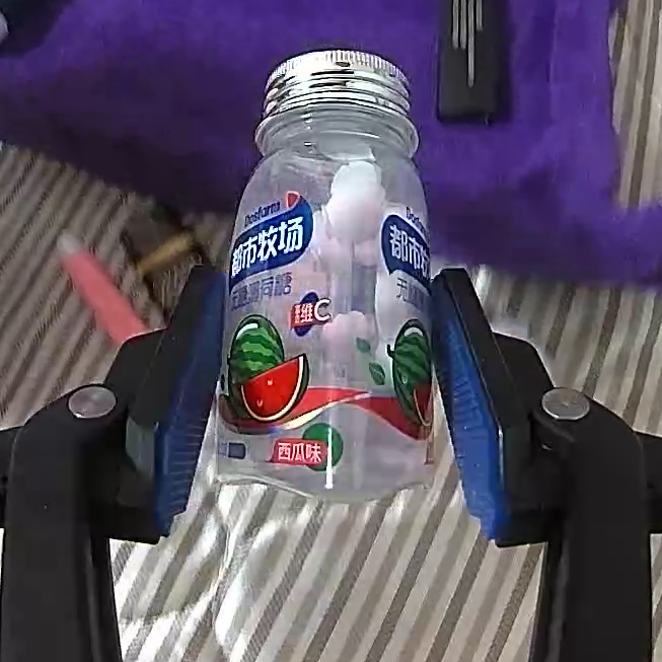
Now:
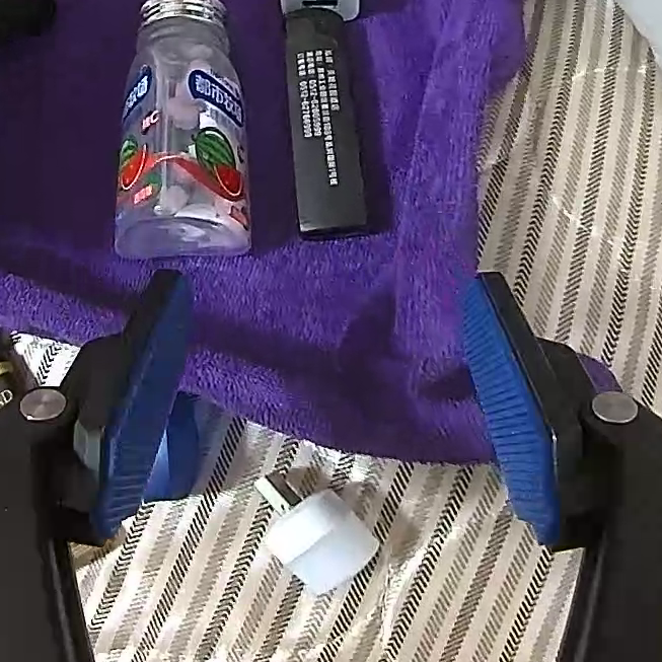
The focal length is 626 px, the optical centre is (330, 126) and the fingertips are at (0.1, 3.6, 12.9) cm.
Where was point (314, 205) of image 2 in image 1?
[454, 103]
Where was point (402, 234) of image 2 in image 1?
[547, 108]
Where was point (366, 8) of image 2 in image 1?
out of view
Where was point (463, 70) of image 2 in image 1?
[579, 3]
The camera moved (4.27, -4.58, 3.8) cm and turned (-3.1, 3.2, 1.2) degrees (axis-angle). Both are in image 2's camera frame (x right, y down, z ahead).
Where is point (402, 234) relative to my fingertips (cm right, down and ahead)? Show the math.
In image 1: (547, 108)
Lens distortion: small
Without the rotation = (547, 108) rotated by (3.1, -3.2, -1.2) degrees = (508, 71)
Shift in y = 71 - 234 = -163 px
Pixels from centre = 71 - 126 = -55 px
Depth = (focal length * move down - pixels from centre * move ahead) / shift = (626 * (-4.58) - (-55) * 3.8) / (-163) = (-2867.08 - (-209)) / (-163) = -2658.08 / (-163) = 16.3 cm
Right of the camera = (x - centre x) * depth / focal length = (402 - 330) * 16.3 / 626 = 1.9 cm
Down from the camera = (y - centre y) * depth / focal length = (234 - 126) * 16.3 / 626 = 2.8 cm
From the fingertips = (right, down, depth) - fingertips = (1.9, 2.8, 16.3) - (0.1, 3.6, 12.9) = (1.8, -0.8, 3.4) cm
Between the fingers? no
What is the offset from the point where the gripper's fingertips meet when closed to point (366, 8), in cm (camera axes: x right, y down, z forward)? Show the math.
In image 1: out of view, so can't triangulate
Estimated depth ~ 22.1 cm
Right of the camera = (x - centre x) * depth / focal length = (366 - 330) * 22.1 / 626 = 1.3 cm
Down from the camera = (y - centre y) * depth / focal length = (8 - 126) * 22.1 / 626 = -4.2 cm
From the fingertips = (right, down, depth) - fingertips = (1.3, -4.2, 22.1) - (0.1, 3.6, 12.9) = (1.2, -7.8, 9.2) cm
Between the fingers? no
